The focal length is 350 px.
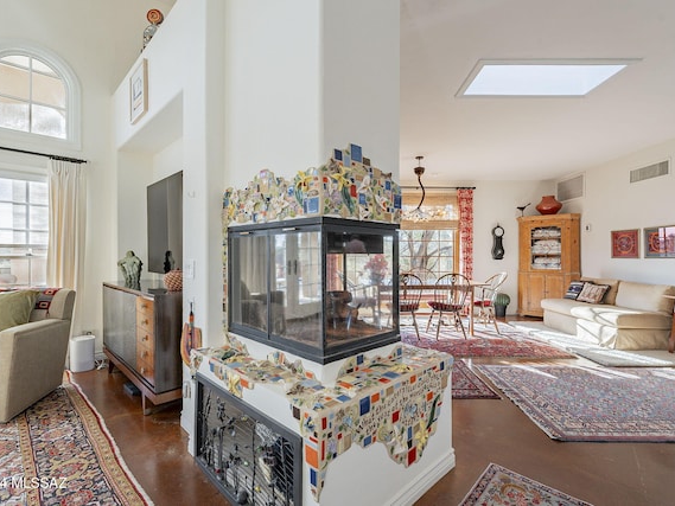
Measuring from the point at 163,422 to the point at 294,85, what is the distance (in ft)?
7.90

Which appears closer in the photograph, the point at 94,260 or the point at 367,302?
the point at 367,302

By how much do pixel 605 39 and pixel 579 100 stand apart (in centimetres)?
100

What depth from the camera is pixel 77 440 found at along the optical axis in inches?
88.3

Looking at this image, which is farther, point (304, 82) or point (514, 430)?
point (514, 430)

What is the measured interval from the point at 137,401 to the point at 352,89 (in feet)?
9.37

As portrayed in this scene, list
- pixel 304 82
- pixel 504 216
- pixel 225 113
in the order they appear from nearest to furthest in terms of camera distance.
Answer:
1. pixel 304 82
2. pixel 225 113
3. pixel 504 216

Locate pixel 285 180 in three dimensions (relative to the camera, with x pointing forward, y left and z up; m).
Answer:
(1.72, 0.26, 0.36)

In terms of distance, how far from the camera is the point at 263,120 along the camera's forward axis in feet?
6.18

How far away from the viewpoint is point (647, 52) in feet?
8.29

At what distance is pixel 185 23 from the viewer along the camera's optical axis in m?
2.39

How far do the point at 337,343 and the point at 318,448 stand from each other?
17.7 inches

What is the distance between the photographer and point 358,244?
67.4 inches

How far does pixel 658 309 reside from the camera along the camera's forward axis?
4.29m

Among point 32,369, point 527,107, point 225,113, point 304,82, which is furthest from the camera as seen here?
point 527,107

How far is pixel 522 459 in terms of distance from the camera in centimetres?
204

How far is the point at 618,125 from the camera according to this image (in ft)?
12.8

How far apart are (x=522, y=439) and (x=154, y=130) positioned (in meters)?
3.84

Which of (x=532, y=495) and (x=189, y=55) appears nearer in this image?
(x=532, y=495)

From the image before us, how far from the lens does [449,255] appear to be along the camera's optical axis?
6.97m

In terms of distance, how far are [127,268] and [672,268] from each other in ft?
21.0

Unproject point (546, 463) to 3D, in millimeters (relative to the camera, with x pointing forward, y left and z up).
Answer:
(1994, -1210, -1222)

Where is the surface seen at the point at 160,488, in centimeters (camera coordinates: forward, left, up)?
(180, 90, -121)
